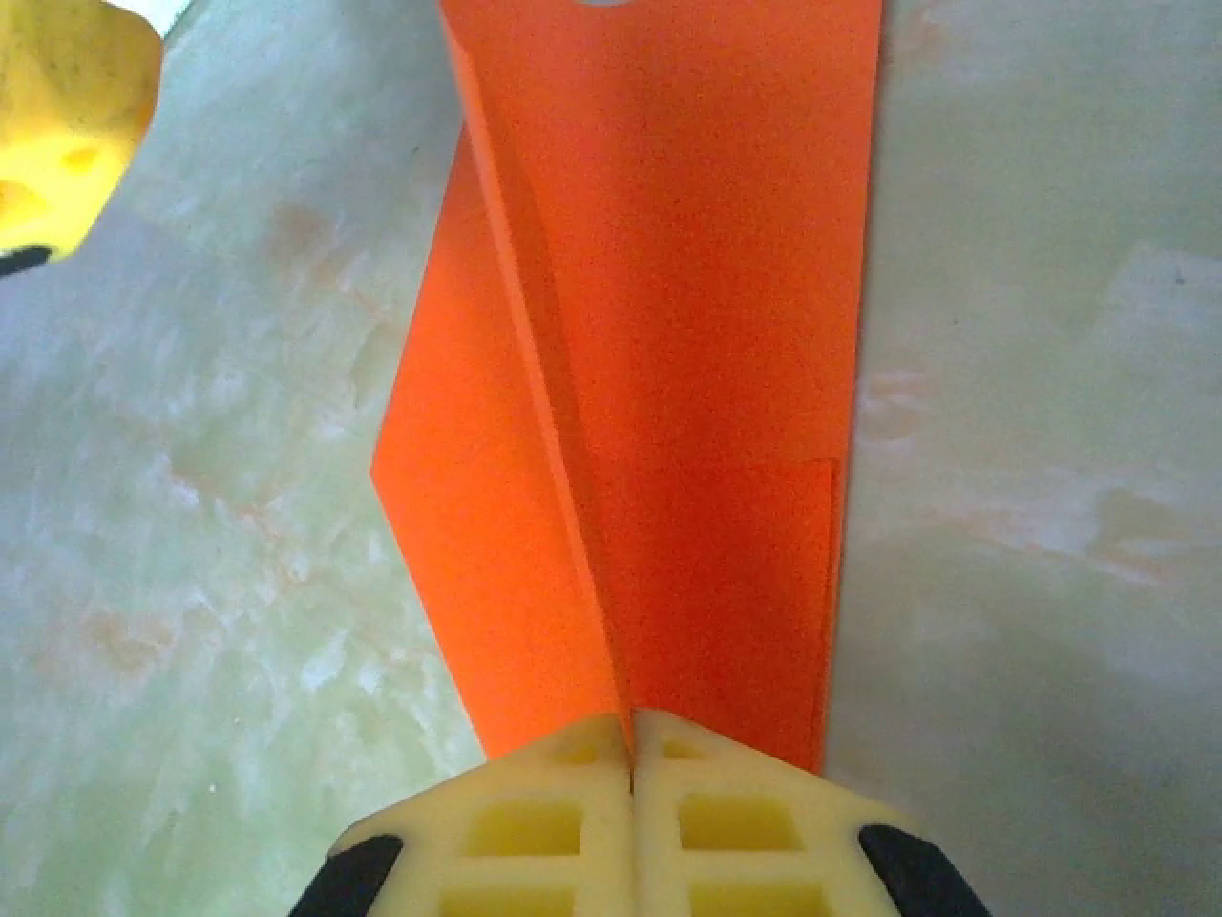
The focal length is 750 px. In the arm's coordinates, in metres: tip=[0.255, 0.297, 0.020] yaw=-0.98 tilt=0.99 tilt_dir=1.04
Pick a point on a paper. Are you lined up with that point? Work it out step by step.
Paper: at (669, 344)
Going straight down, the gripper lands at: (667, 753)
Offset right in the picture ≈ 0.008 m
Offset up in the picture ≈ 0.058 m
Picture right, in the arm's axes = (cos(yaw), sin(yaw)) = (cos(-0.98), sin(-0.98)) = (0.557, -0.830)
Picture up, in the arm's axes = (-sin(yaw), cos(yaw)) = (0.830, 0.557)
Move = offset right * picture right + offset up * picture up = 0.008 * (0.557, -0.830) + 0.058 * (0.830, 0.557) = (0.053, 0.026) m
New position = tip + move = (0.255, 0.297) + (0.053, 0.026) = (0.308, 0.323) m
Length of the move = sqrt(0.053^2 + 0.026^2) = 0.059 m
Lined up (within 0.02 m)? 0.059 >= 0.02, so no
